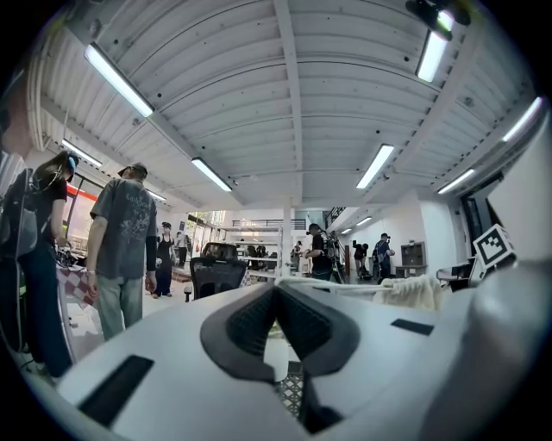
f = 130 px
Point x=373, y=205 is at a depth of 3.478m.
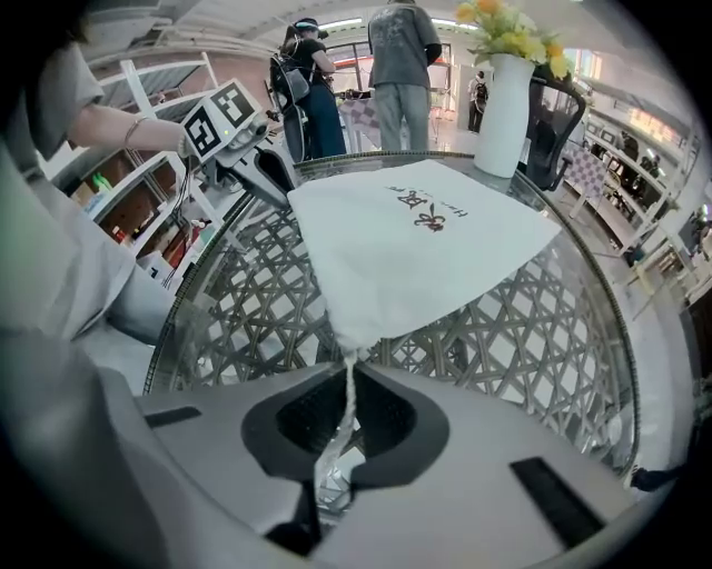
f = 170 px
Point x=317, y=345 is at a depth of 0.143m.
